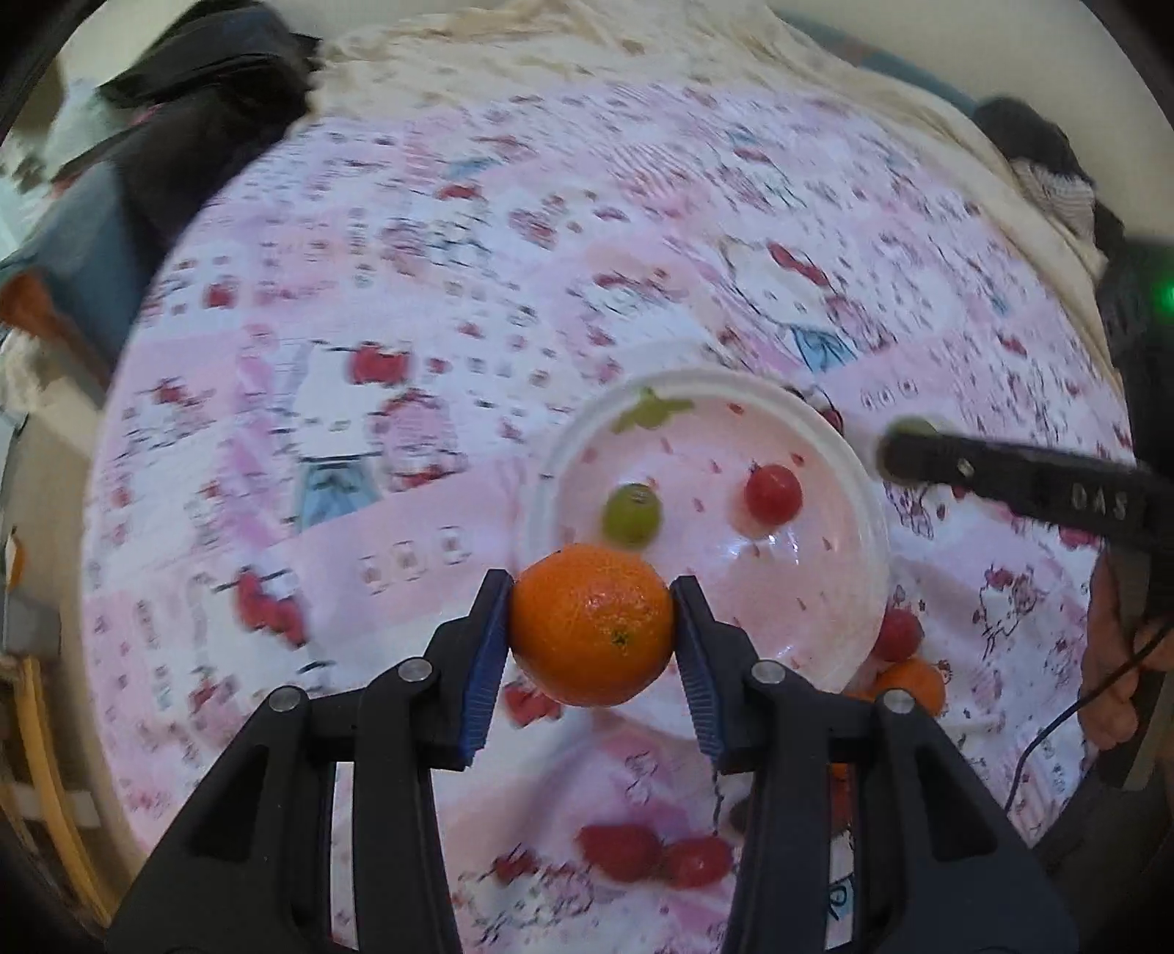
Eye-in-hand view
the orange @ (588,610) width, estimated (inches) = 1.5
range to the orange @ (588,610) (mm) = 98
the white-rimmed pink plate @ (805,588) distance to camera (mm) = 224
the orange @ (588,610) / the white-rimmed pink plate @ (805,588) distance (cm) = 17.7
